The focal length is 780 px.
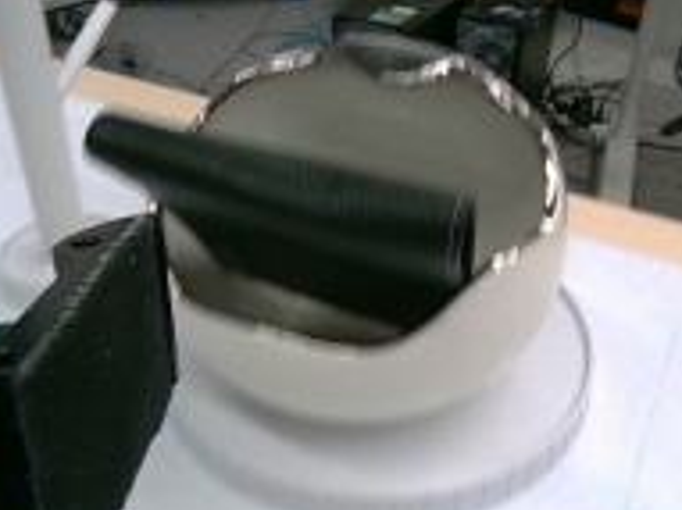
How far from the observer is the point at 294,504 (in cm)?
24.3

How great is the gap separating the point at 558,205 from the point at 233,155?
98mm

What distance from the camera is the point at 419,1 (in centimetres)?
165.4

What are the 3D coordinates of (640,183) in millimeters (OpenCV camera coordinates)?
(669, -158, 1702)

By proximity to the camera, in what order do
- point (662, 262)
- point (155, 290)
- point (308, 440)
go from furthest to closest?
point (662, 262) > point (308, 440) > point (155, 290)

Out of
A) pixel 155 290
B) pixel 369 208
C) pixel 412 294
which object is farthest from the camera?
pixel 412 294

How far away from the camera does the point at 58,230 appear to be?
0.331 meters

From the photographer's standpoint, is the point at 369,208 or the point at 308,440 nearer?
the point at 369,208

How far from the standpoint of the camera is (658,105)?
1997 mm

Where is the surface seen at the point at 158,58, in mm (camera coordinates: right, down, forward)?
(-537, -580, 2375)

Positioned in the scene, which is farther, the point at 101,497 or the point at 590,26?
the point at 590,26

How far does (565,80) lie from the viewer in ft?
7.097

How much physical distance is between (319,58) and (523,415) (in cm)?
14.1

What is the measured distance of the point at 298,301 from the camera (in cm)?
22.9

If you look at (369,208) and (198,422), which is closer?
(369,208)

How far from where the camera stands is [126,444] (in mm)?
97

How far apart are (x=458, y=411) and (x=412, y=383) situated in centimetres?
5.6

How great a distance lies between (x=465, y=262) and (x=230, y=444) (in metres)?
0.108

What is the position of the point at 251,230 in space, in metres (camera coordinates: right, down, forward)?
(-0.022, -0.006, 0.197)

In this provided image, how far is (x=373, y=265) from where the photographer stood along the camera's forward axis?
193 mm

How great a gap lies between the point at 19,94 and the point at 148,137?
0.436 feet

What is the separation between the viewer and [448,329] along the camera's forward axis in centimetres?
20.6

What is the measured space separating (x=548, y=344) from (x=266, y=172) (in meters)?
0.155
